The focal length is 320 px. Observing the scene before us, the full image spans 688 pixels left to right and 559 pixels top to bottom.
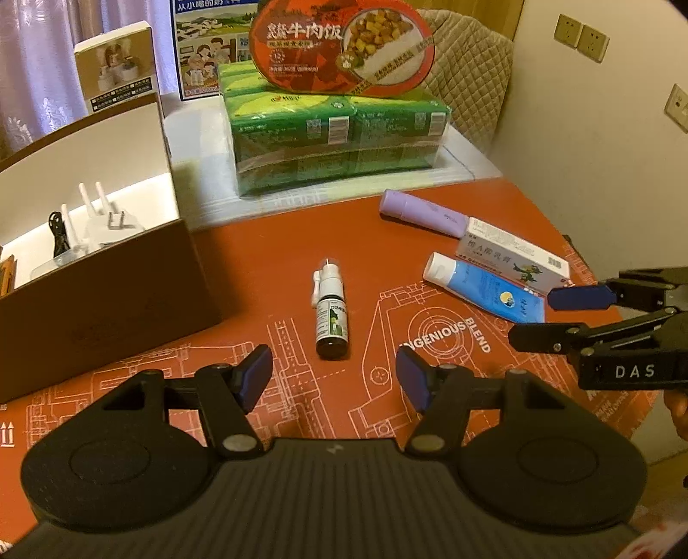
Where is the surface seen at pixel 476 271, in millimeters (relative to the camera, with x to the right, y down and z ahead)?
(135, -1, 286)

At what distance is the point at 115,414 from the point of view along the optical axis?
6.0 cm

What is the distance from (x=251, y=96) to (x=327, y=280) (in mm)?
229

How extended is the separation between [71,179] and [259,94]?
258 millimetres

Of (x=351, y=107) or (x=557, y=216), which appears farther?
(x=557, y=216)

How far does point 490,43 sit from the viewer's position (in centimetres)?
62.4

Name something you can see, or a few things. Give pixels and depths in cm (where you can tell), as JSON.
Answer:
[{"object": "orange printed mat", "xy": [258, 267], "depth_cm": 29.7}, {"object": "brown open-topped cardboard box", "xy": [108, 301], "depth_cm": 17.1}, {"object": "lilac tube", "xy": [424, 213], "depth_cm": 33.4}, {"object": "green shrink-wrapped carton pack", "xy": [340, 142], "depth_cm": 33.3}, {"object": "small glass spray bottle", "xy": [330, 324]}]

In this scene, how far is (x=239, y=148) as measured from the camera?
0.976 ft

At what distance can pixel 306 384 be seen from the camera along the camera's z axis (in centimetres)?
23.2

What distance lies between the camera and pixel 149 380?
0.265 feet

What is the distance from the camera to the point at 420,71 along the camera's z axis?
1.037 feet

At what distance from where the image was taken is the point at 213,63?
474 mm

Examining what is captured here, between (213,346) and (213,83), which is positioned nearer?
(213,346)

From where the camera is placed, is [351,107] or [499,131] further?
[499,131]

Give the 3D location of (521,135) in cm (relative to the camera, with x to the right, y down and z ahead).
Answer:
(58.1, -43.0, 81.2)

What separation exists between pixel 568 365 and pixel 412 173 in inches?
12.03

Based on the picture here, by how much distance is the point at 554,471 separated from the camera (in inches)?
1.66

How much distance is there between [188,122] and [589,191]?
0.974m
